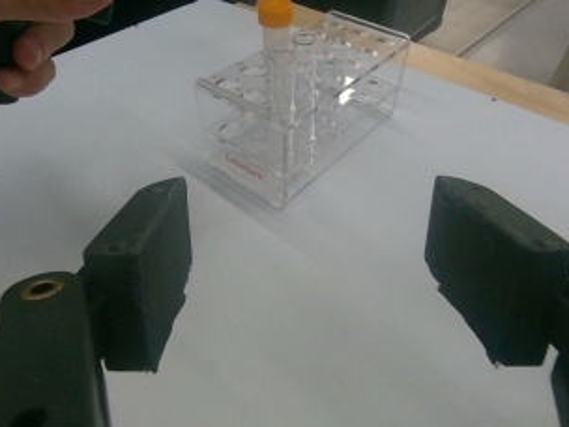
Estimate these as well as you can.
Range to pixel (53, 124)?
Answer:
roughly 357 mm
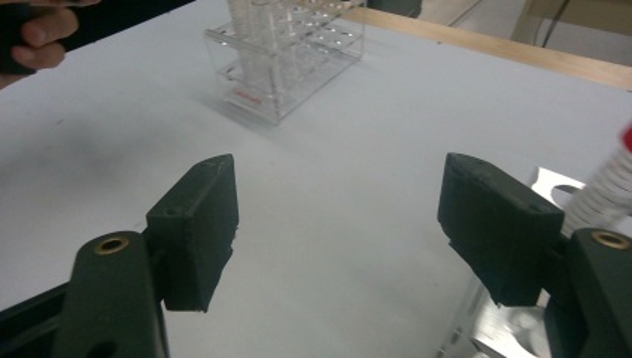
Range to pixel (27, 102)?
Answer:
roughly 353 mm
